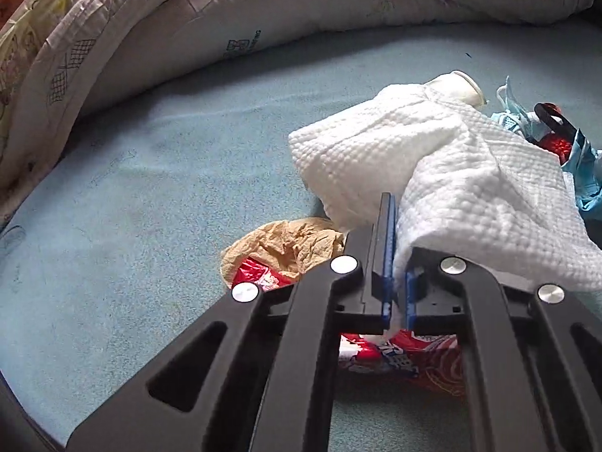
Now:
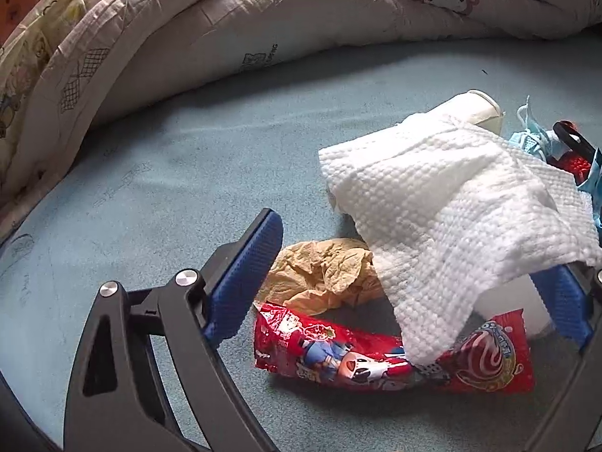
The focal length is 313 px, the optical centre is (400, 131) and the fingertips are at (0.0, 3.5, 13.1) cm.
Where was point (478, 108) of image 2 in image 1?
[457, 87]
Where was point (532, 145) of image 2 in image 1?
[512, 125]
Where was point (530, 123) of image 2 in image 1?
[510, 103]
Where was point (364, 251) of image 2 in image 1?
[335, 233]
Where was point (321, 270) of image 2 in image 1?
[293, 251]
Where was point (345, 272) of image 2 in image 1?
[317, 255]
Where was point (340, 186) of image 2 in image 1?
[307, 168]
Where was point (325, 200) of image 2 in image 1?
[300, 181]
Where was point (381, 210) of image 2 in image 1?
[343, 190]
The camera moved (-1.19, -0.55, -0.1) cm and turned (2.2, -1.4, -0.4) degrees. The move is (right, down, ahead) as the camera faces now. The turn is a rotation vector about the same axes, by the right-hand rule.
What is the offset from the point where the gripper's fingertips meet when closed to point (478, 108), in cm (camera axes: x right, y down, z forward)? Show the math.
In image 1: (457, 87)
Lens distortion: too large to triangulate
Depth ≈ 22.3 cm
Right of the camera = (x - centre x) × depth / focal length = (478 - 400) × 22.3 / 313 = 5.6 cm
Down from the camera = (y - centre y) × depth / focal length = (108 - 131) × 22.3 / 313 = -1.6 cm
Offset = (right, down, depth) - fingertips = (5.6, -1.6, 22.3) - (0.0, 3.5, 13.1) = (5.6, -5.1, 9.2) cm
Between the fingers? no
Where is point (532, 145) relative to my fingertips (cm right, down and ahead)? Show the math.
In image 1: (512, 125)
Lens distortion: too large to triangulate
Depth ≈ 21.7 cm
Right of the camera ≈ 9.8 cm
Down from the camera ≈ 1.0 cm
Offset = (right, down, depth) - fingertips = (9.8, 1.0, 21.7) - (0.0, 3.5, 13.1) = (9.8, -2.5, 8.6) cm
Between the fingers? no
